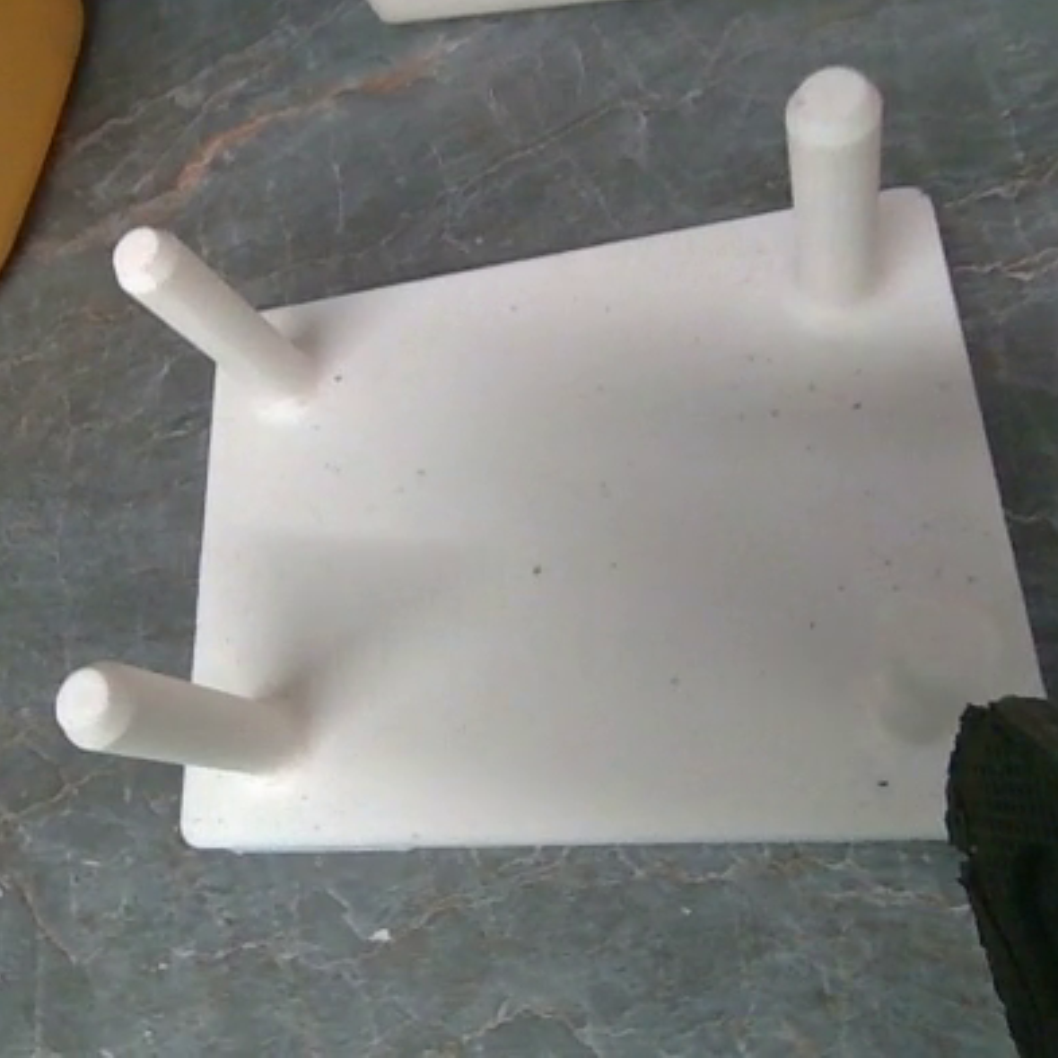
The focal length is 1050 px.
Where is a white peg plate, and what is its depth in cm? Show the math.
Position in the image: (612, 547)
Endpoints: (197, 611), (985, 430)
Span in pixels = √((985 - 197)² + (611 - 430)²) = 809 px
Real span ≈ 15.9 cm
Depth = focal length × real span / span in pixels = 1050 × 15.9 / 809 = 20.6 cm
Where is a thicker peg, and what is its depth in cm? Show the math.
Position in the image: (833, 184)
Endpoints: (792, 184), (878, 184)
Span in pixels = 878 - 792 = 86 px
Real span ≈ 1.3 cm
Depth = focal length × real span / span in pixels = 1050 × 1.3 / 86 = 15.9 cm
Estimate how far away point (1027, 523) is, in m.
0.188
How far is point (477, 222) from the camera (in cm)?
25.6
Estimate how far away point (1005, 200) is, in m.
0.212
